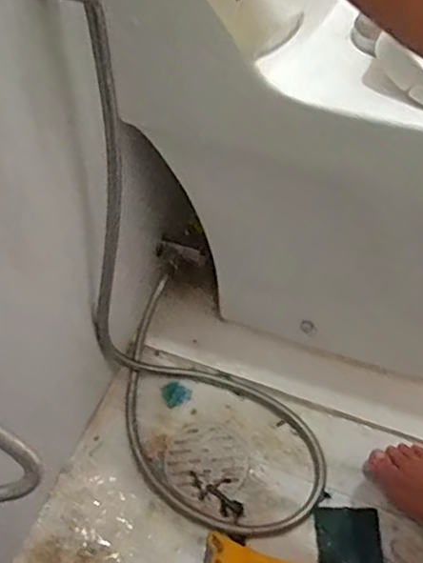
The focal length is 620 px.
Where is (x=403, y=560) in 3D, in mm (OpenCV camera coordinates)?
(227, 330, 698)

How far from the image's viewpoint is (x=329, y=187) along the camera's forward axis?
2.088 feet

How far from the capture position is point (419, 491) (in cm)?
72.3

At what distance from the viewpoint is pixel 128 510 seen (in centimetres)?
73.5

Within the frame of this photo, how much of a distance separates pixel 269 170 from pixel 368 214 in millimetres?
109

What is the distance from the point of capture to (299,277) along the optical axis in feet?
2.547

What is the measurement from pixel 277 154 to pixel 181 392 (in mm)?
358

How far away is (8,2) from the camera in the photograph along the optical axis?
47.1 centimetres

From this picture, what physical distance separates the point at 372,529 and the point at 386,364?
0.713 ft

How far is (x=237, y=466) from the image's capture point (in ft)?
2.539

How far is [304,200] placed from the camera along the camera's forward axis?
0.668 m

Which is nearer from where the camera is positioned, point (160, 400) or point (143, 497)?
point (143, 497)

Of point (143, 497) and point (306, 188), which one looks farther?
point (143, 497)

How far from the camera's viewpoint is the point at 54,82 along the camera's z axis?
21.35 inches

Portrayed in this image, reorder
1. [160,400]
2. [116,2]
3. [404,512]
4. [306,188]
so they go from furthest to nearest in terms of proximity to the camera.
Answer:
1. [160,400]
2. [404,512]
3. [306,188]
4. [116,2]

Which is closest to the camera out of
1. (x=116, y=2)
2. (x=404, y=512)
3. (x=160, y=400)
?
(x=116, y=2)

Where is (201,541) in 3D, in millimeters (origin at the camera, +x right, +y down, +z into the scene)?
(-12, 313, 708)

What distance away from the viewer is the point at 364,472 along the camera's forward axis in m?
0.758

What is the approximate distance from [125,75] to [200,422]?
432 millimetres

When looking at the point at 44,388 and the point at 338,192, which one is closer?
the point at 338,192

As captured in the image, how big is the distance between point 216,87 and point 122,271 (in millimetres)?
337

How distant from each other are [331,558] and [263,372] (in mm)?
259

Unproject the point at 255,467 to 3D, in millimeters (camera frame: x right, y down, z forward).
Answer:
(57, 240, 773)
